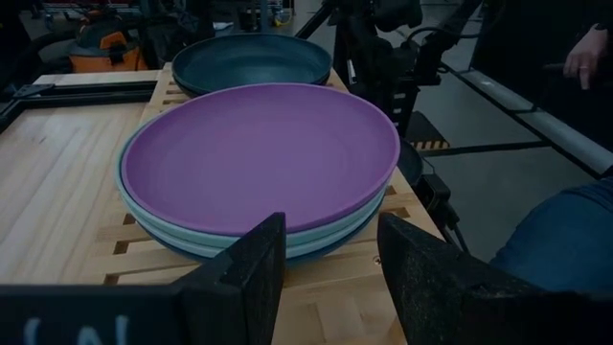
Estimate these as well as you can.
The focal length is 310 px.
### Is the purple plate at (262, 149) positioned to the left or right of the gripper in this frame? Answer in a sentence.
The side of the gripper that the purple plate is on is the left.

### Along the gripper's pointing direction, how far is the fingertip plane from the purple plate? Answer in a sentence.
The gripper's remaining advance to be level with the purple plate is 164 mm.

